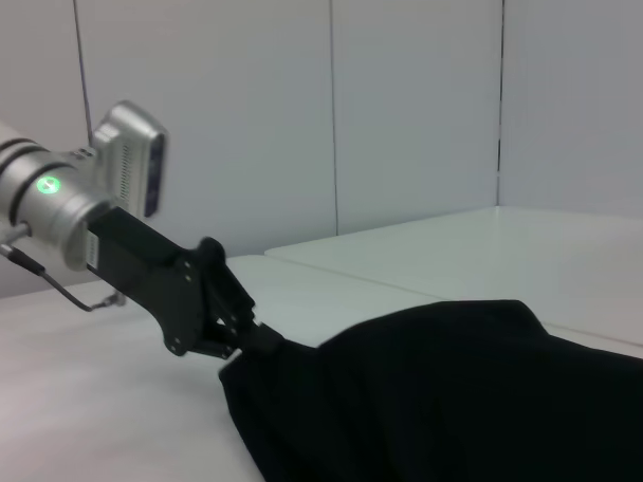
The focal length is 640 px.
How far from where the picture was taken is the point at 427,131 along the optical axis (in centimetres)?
117.5

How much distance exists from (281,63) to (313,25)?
84 millimetres

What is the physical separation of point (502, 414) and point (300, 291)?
374 mm

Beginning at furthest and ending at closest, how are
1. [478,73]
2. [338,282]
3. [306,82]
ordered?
[478,73]
[306,82]
[338,282]

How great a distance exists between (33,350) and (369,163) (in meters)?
0.685

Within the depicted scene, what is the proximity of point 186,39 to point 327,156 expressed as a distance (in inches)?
11.47

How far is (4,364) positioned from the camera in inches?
20.88

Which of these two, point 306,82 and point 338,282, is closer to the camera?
point 338,282

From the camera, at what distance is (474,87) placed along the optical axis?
1.221 m

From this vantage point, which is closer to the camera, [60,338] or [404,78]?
[60,338]

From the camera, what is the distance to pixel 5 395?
18.41 inches

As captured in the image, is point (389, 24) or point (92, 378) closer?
point (92, 378)

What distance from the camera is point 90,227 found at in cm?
45.4

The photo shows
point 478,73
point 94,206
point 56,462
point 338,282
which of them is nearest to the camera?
point 56,462

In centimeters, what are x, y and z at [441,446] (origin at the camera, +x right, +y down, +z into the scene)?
(6.7, 11.5, 35.8)

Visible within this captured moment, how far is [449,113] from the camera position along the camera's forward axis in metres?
1.197

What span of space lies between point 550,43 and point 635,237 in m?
0.402

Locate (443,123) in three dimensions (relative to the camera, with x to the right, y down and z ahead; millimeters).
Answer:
(227, -219, 1193)

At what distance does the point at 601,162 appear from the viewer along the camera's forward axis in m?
1.114

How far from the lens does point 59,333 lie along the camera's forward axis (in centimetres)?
60.6

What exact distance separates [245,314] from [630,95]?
0.873m

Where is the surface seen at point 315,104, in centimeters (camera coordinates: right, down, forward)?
(-0.9, -22.1, 103.4)

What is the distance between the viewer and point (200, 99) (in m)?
0.924
